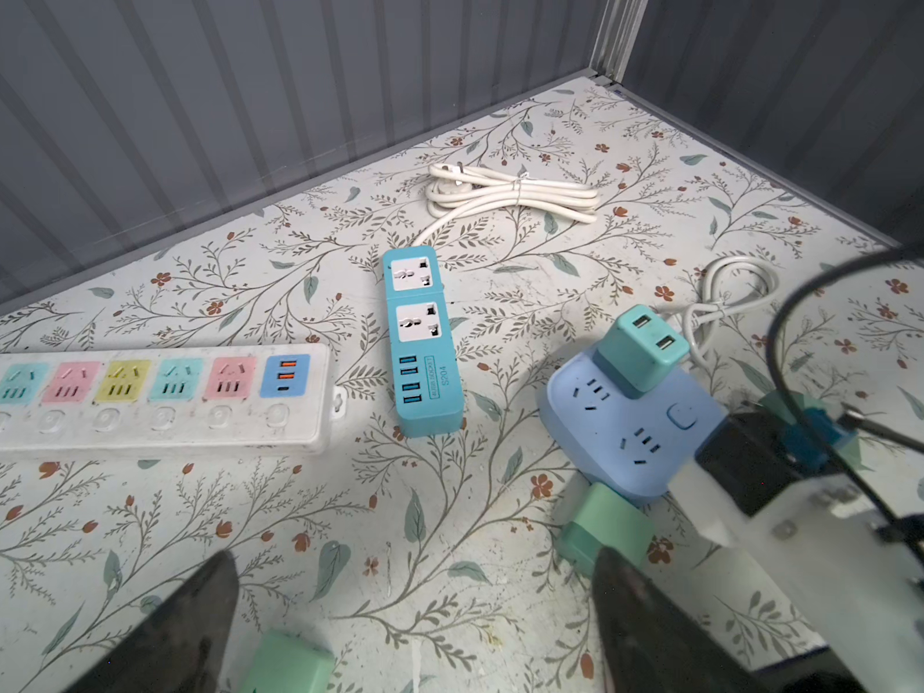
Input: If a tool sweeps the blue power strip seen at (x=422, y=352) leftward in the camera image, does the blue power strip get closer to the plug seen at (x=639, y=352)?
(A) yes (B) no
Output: B
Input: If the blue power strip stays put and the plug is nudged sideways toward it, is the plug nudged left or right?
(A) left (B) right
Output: A
